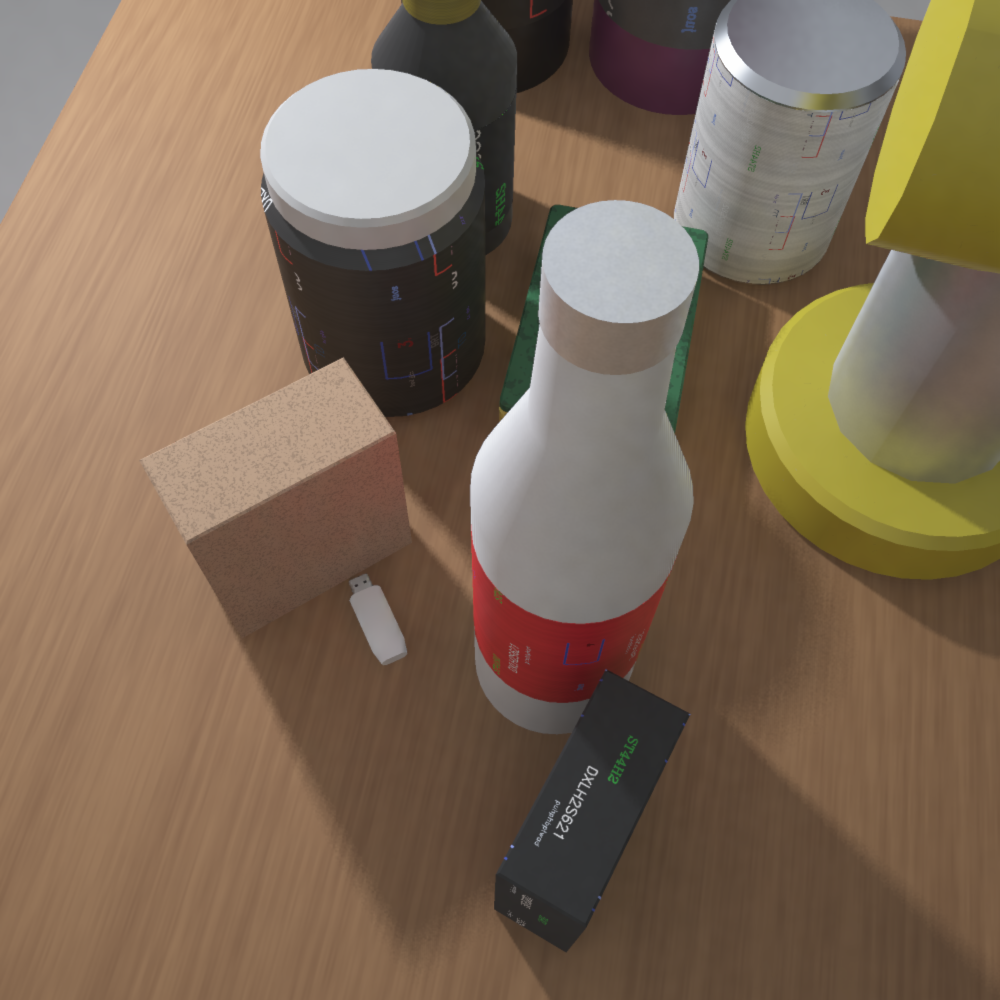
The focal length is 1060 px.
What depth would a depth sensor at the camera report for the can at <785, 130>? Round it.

16 inches

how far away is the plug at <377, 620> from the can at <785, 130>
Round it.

10 inches

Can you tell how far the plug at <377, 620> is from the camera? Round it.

16 inches

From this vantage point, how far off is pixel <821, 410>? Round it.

17 inches

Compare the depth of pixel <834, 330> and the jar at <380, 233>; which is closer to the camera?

the jar at <380, 233>

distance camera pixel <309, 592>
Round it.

16 inches

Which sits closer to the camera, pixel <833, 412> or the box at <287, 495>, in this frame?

the box at <287, 495>

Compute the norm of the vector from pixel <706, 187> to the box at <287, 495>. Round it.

9 inches

